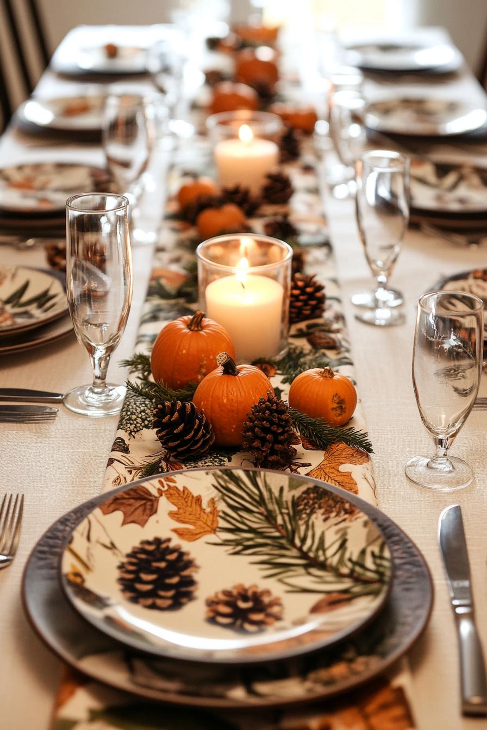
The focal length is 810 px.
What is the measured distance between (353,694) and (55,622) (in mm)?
208

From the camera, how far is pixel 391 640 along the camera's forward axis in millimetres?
546

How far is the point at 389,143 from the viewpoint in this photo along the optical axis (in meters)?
1.89

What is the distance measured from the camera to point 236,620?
0.58 m

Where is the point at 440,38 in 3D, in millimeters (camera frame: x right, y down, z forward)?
(713, -1183, 2934)

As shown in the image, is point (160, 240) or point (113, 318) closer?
point (113, 318)

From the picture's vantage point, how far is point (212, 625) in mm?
575

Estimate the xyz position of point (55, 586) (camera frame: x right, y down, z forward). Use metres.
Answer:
(-0.14, 0.16, 0.60)

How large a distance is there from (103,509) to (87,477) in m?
0.14

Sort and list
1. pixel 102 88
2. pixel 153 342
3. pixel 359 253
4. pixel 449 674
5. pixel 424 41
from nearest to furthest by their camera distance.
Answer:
1. pixel 449 674
2. pixel 153 342
3. pixel 359 253
4. pixel 102 88
5. pixel 424 41

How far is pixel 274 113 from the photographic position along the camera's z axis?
2.04 metres

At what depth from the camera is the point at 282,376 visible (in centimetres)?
96

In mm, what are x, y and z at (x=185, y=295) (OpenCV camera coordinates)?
(-84, -101, 1181)

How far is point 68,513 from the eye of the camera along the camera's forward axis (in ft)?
2.20

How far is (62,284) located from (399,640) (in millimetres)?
737

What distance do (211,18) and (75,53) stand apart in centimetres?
63

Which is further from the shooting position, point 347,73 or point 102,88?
point 102,88

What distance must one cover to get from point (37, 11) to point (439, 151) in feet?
7.30

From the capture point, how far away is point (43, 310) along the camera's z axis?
3.52 ft

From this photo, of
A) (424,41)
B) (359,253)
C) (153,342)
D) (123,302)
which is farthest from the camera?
(424,41)

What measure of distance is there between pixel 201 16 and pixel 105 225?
2486 mm

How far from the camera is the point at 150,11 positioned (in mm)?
4863

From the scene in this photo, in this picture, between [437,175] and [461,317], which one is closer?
[461,317]
